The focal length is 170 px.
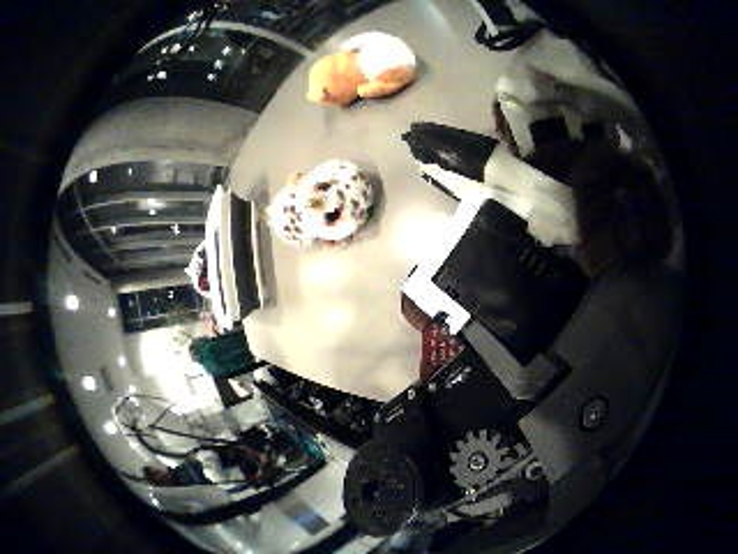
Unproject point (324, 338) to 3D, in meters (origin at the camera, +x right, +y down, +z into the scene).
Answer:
(-0.079, 0.122, 0.309)

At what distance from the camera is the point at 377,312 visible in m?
0.234

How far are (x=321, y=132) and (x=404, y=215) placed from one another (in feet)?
0.819

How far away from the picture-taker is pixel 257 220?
0.453m

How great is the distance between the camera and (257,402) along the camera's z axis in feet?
1.550

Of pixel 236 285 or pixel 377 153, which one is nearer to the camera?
pixel 377 153

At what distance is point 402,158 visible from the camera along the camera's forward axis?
0.191 m

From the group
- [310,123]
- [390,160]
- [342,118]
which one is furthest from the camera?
[310,123]

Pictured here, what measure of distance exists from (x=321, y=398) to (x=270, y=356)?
254 millimetres

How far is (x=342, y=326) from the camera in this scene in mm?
276

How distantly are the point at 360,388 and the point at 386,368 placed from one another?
3.16 inches

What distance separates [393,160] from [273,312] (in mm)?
450

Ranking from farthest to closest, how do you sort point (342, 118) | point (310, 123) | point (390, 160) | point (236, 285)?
1. point (236, 285)
2. point (310, 123)
3. point (342, 118)
4. point (390, 160)

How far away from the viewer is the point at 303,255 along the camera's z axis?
1.060 ft

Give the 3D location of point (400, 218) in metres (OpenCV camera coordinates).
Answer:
(0.041, -0.066, 0.202)

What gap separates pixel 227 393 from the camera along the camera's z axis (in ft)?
2.269

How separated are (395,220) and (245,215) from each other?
0.414 meters

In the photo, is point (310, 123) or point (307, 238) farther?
point (310, 123)

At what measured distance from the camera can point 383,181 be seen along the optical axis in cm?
21.0

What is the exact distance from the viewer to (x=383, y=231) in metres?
0.217

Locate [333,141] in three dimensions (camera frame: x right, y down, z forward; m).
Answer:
(-0.057, -0.228, 0.255)

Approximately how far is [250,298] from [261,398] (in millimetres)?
395

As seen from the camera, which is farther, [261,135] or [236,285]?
[261,135]
